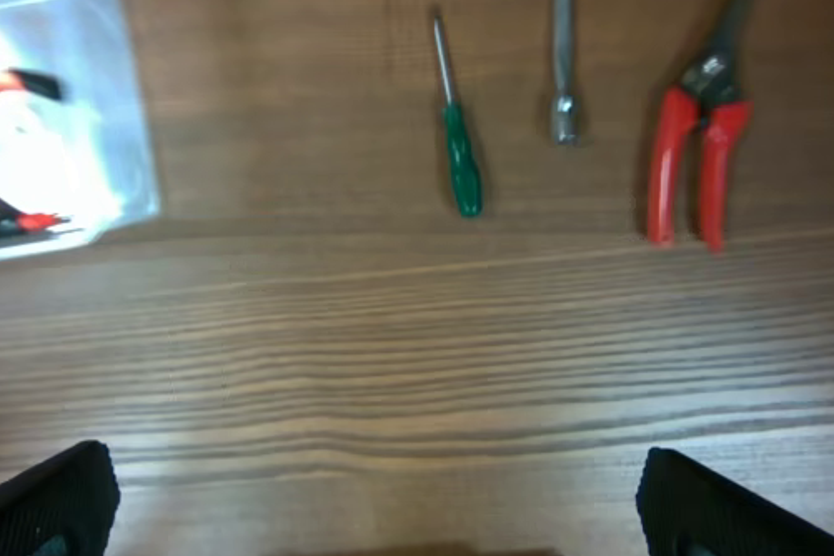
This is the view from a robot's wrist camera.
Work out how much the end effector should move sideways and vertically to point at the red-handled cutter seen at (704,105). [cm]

The offset is 20.6 centimetres right and 2.7 centimetres up.

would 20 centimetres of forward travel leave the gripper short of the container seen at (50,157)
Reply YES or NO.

YES

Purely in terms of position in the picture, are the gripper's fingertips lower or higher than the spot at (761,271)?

The gripper's fingertips are lower in the picture.

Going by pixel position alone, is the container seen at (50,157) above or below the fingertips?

In the photo, the container seen at (50,157) is above the fingertips.

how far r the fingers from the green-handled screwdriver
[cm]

The green-handled screwdriver is 28.0 centimetres away.

